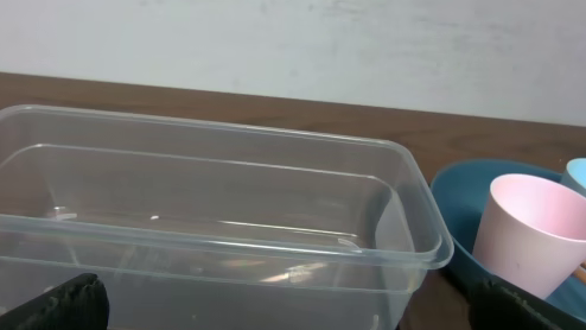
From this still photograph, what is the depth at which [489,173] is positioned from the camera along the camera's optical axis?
0.40 m

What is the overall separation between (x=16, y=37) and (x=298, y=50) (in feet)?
1.37

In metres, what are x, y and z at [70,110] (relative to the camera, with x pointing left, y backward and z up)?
(0.171, -0.291, 0.041)

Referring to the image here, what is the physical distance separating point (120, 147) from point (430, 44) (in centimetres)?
45.9

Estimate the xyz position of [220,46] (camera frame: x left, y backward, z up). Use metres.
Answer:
(0.108, -0.565, 0.174)

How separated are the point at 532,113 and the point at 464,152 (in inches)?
8.11

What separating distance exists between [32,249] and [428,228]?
0.740ft

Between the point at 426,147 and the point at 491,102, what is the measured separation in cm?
19.0

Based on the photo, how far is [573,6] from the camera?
54.4cm

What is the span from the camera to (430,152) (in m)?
0.51

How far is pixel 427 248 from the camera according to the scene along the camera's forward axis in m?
0.23

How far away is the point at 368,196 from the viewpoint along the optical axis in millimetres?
328

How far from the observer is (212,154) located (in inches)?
12.27

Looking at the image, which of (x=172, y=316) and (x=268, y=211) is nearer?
(x=172, y=316)

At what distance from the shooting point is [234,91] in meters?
0.60

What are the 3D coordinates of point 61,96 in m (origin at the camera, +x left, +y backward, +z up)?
(0.326, -0.532, 0.096)

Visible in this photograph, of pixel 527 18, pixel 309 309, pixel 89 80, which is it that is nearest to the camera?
pixel 309 309

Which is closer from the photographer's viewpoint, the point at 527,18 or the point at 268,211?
the point at 268,211

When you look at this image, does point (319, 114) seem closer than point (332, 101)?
Yes

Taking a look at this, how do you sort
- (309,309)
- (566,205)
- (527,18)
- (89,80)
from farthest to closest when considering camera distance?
1. (89,80)
2. (527,18)
3. (566,205)
4. (309,309)

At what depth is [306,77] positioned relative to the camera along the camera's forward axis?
1.942 ft

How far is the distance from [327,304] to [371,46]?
0.43 meters

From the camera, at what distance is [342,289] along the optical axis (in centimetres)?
22.1
